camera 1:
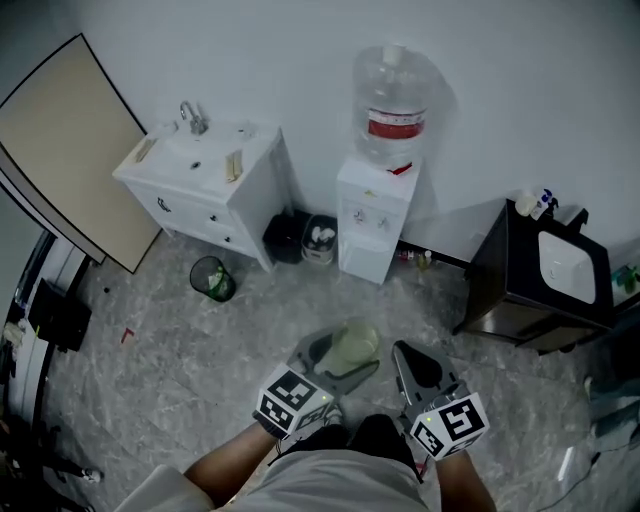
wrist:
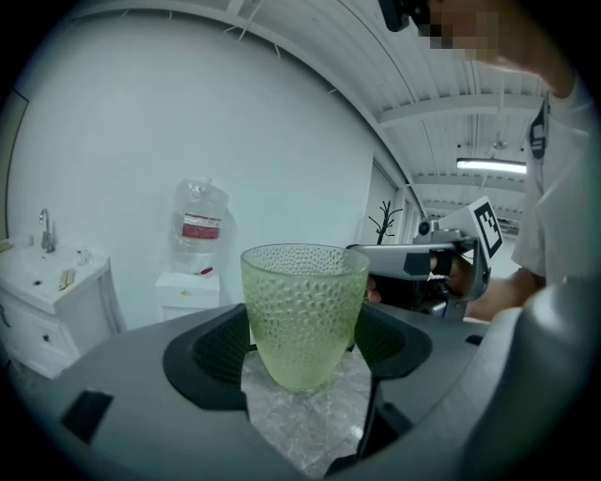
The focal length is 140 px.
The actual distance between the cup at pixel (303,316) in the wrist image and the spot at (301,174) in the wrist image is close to 1171 millimeters.
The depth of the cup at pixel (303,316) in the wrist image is 57 millimeters.
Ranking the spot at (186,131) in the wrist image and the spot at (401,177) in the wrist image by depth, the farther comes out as the spot at (401,177) in the wrist image.
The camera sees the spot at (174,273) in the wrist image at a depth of 538 millimeters.
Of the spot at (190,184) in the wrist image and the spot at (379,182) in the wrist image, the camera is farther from the spot at (379,182) in the wrist image.
